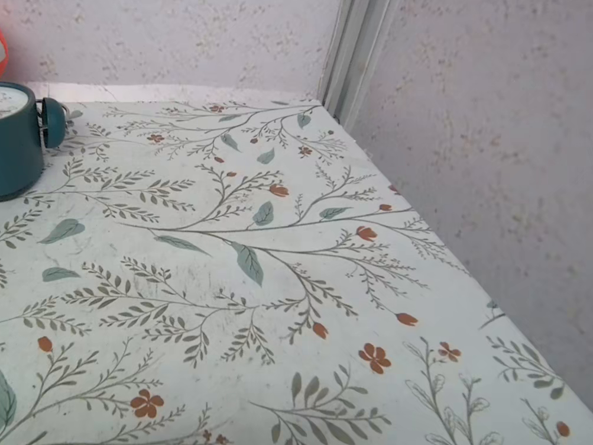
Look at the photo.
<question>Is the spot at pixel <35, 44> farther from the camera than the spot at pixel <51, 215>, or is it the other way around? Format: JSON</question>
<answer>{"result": "spot at pixel <35, 44>"}</answer>
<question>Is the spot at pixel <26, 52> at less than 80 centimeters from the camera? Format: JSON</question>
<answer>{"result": true}</answer>
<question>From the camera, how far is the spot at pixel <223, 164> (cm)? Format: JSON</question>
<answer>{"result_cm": 35.8}</answer>
